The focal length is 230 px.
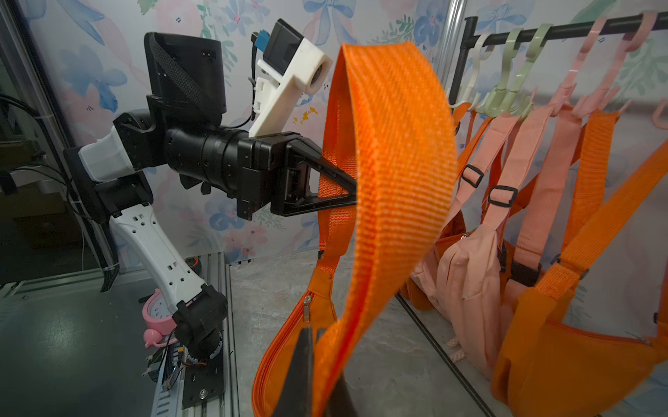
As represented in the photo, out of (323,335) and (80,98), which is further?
(80,98)

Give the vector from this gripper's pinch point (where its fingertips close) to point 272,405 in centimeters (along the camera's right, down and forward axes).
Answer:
(-4.8, 13.6, 14.2)

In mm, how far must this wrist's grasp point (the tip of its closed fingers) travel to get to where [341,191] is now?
143

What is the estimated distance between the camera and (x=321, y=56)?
7.10 inches

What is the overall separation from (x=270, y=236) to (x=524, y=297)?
2.210 ft

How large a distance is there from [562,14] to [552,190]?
40.6 cm

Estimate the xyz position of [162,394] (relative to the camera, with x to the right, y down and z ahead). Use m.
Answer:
(-0.291, 0.323, 0.434)

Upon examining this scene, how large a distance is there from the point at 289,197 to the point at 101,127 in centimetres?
60.5

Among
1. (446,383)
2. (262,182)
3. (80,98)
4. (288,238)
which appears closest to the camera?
(262,182)

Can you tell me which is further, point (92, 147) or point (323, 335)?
point (92, 147)

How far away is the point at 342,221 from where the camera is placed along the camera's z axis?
0.759 ft

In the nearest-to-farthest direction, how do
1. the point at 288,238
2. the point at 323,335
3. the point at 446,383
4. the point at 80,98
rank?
the point at 323,335
the point at 446,383
the point at 80,98
the point at 288,238

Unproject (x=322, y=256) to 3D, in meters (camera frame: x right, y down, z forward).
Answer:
(0.004, 0.048, 0.252)

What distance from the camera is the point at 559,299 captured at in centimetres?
29.9

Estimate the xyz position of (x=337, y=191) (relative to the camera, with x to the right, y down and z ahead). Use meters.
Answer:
(0.017, -0.015, 0.221)

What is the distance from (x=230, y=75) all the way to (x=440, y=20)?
0.632m

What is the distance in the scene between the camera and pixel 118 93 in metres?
0.528

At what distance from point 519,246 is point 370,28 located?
59.7cm

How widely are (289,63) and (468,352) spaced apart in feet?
1.672

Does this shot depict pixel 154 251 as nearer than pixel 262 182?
No

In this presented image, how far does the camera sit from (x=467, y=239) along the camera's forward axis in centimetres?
40.1

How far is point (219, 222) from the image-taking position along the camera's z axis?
0.728 metres

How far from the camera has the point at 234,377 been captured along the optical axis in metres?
0.464

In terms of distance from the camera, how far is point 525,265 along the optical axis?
0.430 metres

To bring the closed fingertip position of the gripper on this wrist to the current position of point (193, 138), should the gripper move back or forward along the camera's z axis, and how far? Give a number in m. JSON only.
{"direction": "forward", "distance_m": 0.132}

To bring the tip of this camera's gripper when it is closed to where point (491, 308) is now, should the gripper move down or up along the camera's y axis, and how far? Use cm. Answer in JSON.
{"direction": "down", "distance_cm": 9.5}

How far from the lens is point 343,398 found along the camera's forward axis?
0.060 meters
